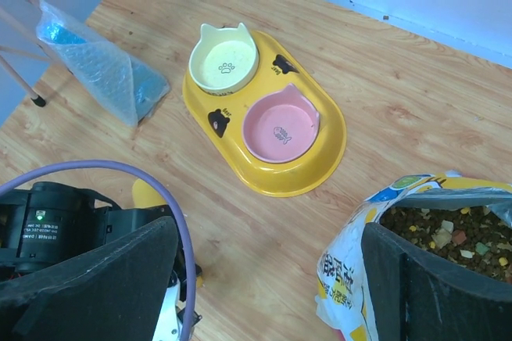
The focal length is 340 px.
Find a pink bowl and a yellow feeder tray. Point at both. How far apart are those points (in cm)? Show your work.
Pink bowl: at (281, 121), depth ≈ 58.3 cm
Yellow feeder tray: at (288, 179), depth ≈ 54.2 cm
Offset across the image ≈ 10.2 cm
Depth offset = 58.3 − 54.2 = 4.1 cm
Straight-line distance = √(offset across the image² + depth offset²) = √(10.2² + 4.1²) = 11.0 cm
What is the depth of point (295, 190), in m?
0.557
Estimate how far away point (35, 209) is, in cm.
30.0
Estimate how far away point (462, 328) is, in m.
0.067
